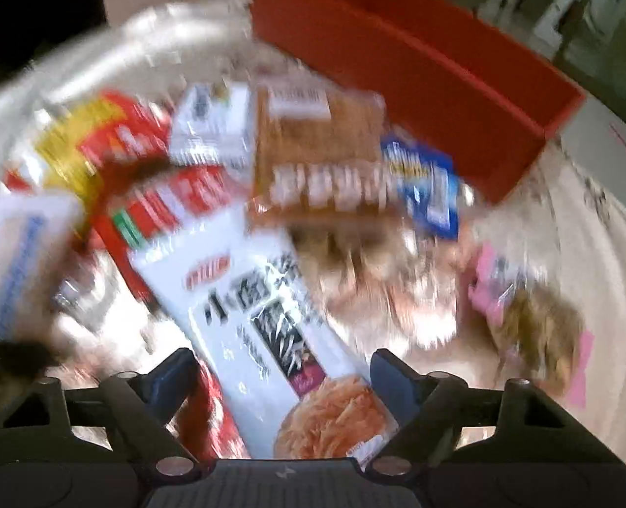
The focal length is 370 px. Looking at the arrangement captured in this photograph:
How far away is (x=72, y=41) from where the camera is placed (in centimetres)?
31.6

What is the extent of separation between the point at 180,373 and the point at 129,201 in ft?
0.385

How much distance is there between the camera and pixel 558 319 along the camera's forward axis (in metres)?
0.151

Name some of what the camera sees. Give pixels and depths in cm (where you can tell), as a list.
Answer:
- small blue packet (424, 181): 21.5 cm
- pink-edged clear packet (527, 313)

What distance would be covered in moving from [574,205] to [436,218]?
16.6 cm

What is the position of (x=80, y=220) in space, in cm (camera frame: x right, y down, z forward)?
(-11.9, -1.9, 16.2)

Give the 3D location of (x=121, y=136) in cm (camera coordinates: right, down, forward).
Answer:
(-11.0, -7.0, 18.7)

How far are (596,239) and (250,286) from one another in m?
0.282

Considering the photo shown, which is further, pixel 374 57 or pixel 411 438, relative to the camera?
pixel 374 57

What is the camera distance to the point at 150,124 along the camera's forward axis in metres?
0.201

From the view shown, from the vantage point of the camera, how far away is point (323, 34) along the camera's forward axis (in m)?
0.260

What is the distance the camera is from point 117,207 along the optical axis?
182 millimetres

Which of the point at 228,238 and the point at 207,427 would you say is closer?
the point at 207,427

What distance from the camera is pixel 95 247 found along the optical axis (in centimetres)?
17.1

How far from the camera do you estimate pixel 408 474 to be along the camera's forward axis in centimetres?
5.3

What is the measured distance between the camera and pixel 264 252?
0.154 meters

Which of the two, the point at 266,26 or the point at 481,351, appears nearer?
the point at 481,351

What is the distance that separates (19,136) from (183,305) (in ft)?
0.698
